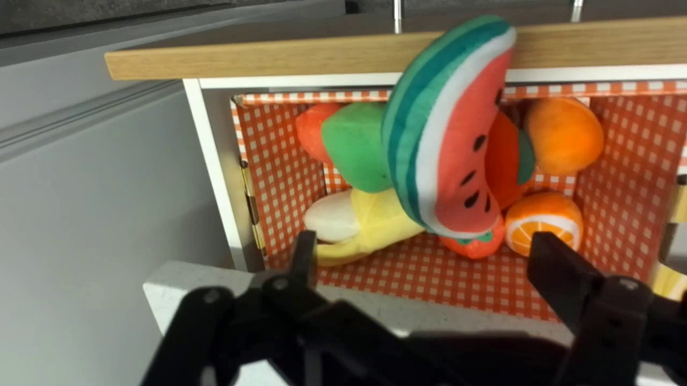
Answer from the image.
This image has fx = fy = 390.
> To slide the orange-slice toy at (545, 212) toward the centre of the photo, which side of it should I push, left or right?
Right
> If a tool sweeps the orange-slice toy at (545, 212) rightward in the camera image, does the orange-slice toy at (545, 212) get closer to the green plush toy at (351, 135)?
No
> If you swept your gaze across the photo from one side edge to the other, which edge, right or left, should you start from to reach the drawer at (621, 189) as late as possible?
Left
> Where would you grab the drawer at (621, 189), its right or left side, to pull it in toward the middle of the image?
Left
